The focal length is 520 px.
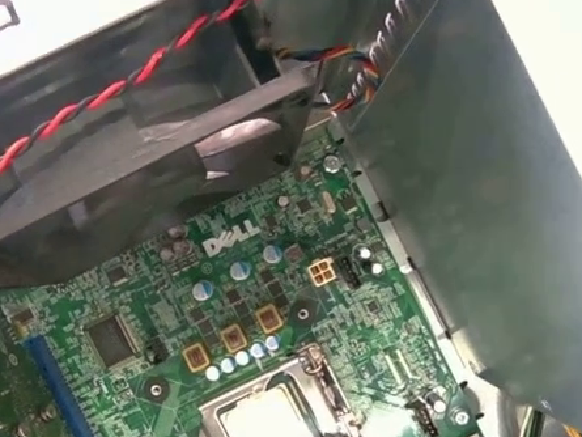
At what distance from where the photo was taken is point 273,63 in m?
0.106

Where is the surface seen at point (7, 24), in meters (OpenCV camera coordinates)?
(-0.045, -0.031, 0.082)

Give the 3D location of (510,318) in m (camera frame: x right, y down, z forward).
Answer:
(0.072, 0.033, 0.168)

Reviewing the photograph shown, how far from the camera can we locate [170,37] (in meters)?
0.097

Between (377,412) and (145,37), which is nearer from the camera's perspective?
(145,37)

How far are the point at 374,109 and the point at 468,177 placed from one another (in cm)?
5.8

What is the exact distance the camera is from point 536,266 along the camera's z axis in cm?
13.5

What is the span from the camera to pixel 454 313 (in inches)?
8.87

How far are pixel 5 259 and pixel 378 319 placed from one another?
6.34 inches

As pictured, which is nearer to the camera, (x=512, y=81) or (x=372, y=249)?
(x=512, y=81)

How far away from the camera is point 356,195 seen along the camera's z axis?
244 mm

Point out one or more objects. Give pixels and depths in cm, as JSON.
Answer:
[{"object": "fan", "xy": [131, 164], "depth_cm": 9.6}, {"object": "cpu", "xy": [258, 432], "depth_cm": 22.7}]

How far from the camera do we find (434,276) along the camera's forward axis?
227 mm

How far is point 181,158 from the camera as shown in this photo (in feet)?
0.427

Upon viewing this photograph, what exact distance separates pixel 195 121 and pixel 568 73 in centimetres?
7.4

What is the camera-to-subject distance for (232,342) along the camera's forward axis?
0.748 feet

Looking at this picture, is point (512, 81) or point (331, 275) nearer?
point (512, 81)

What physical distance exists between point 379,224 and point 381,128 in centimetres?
6.4
